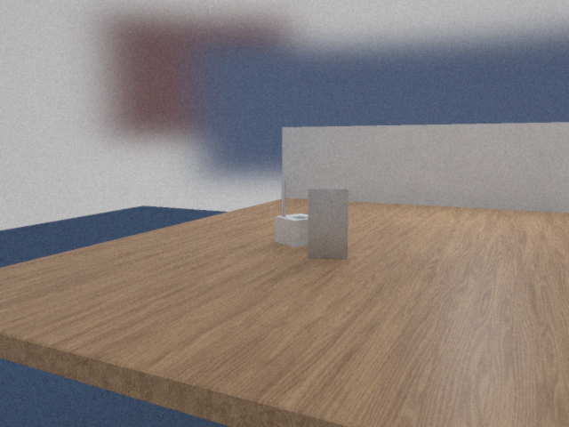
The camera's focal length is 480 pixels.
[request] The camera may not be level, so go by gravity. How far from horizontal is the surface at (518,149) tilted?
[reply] 90 deg
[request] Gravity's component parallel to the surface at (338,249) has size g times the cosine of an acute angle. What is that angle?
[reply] 0 deg
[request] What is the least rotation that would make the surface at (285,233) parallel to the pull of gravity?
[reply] 0 deg
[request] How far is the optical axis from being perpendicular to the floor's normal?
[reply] 9 deg
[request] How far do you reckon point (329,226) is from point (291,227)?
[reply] 11.3 cm
